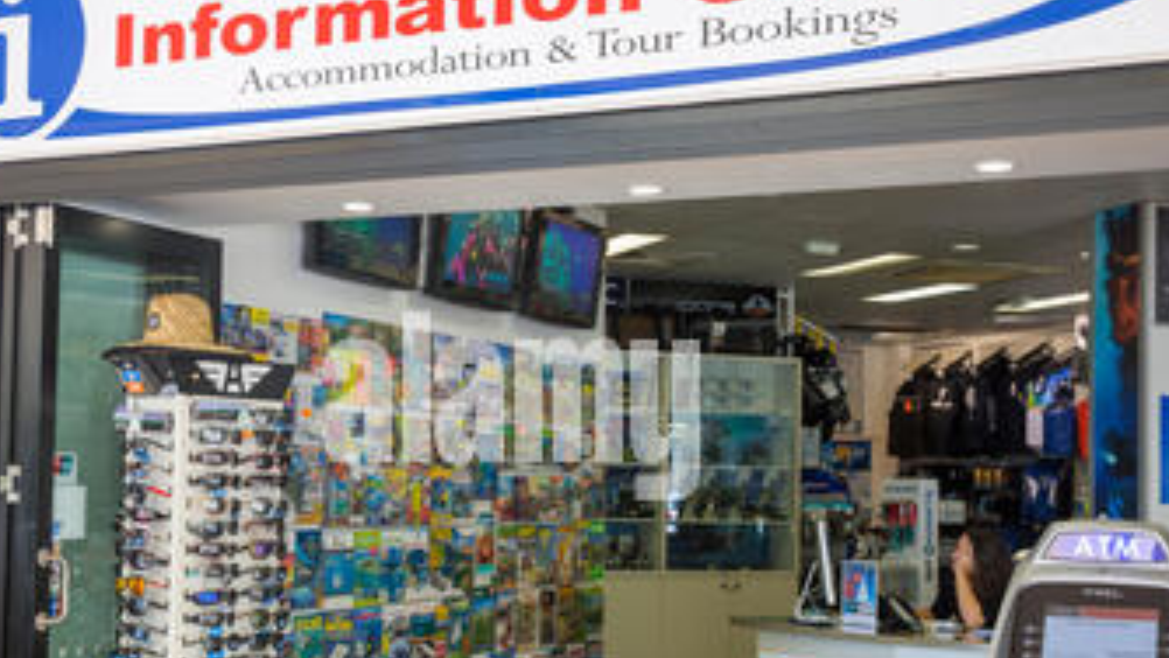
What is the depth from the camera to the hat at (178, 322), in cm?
432.4
